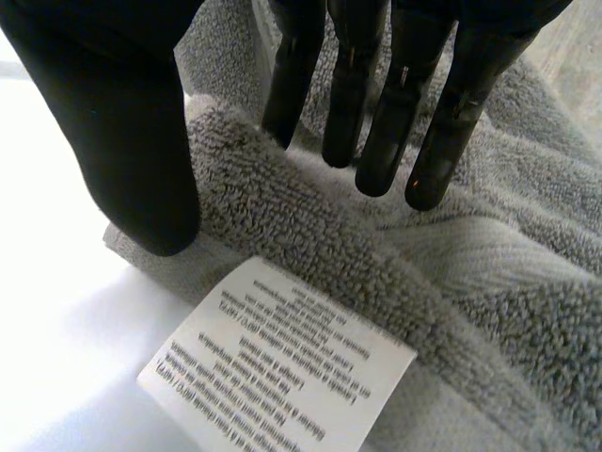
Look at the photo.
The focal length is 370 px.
### What's the distance from my viewpoint to pixel (601,89)?
49.4 centimetres

